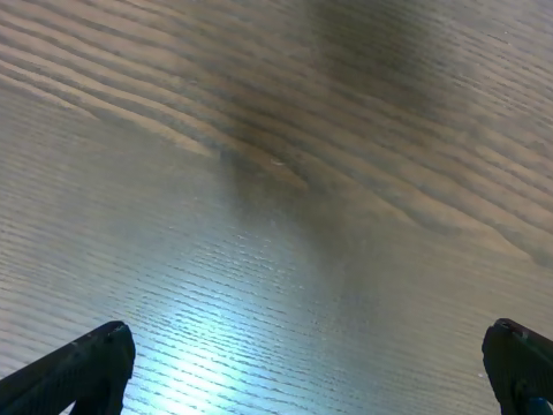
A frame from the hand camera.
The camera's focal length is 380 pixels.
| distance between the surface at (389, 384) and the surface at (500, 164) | 165 mm. |
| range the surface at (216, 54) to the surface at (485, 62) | 181 mm. |
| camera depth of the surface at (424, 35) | 243 mm. |
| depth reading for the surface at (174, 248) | 237 mm. |
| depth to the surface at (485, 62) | 243 mm. |
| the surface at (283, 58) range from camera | 241 mm. |
